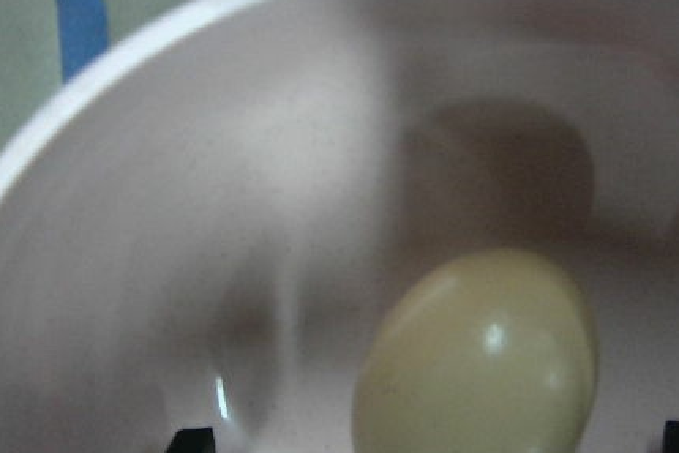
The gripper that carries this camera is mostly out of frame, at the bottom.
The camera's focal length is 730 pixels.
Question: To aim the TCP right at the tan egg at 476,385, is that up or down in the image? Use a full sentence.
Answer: To aim directly at the tan egg at 476,385, the end effector must shift, in its own camera frame, up.

